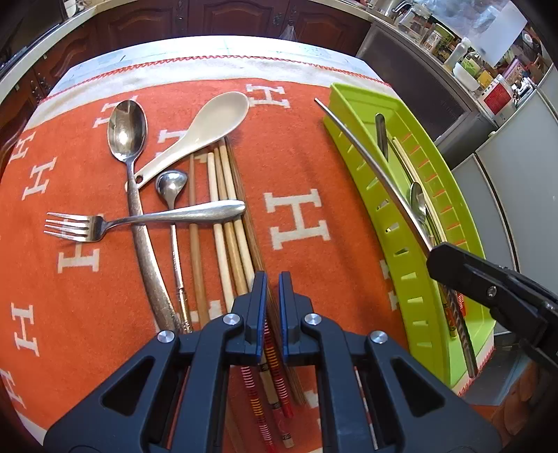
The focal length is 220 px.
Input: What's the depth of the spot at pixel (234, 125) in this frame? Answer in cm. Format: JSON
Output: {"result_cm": 16}
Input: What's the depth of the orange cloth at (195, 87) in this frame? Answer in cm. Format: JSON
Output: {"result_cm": 20}
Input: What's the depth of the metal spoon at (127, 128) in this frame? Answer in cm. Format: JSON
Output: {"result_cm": 14}
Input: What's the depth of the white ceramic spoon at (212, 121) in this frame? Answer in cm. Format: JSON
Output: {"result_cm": 16}
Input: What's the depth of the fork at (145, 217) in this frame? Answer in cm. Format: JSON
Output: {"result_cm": 13}
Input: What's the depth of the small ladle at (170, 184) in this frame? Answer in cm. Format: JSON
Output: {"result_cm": 14}
